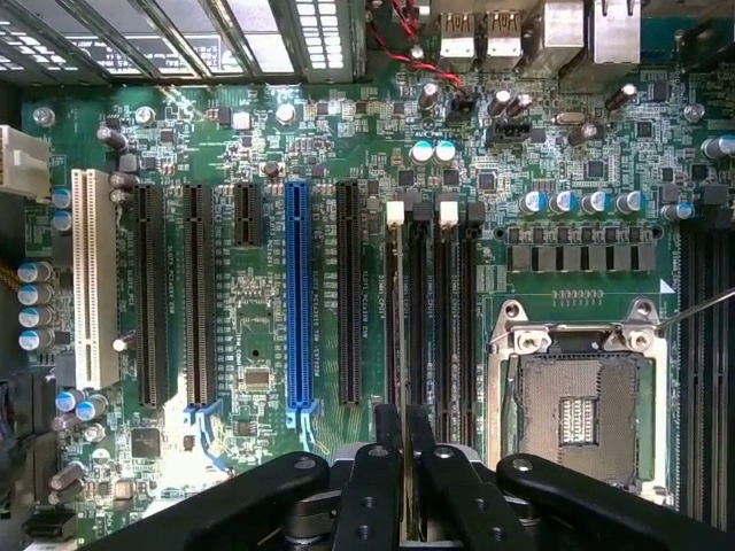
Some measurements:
- estimated 3D distance, the spot at x=652, y=26 to the spot at x=341, y=98: 12.5 centimeters
- range the spot at x=399, y=444 to the spot at x=341, y=217: 9.3 centimeters
- range the spot at x=89, y=524 to the spot at x=464, y=145: 22.5 centimeters
- the spot at x=89, y=524 depth from viewpoint: 19.0 centimeters
- camera proximity the spot at x=464, y=145 vs the spot at x=399, y=444: The spot at x=399, y=444
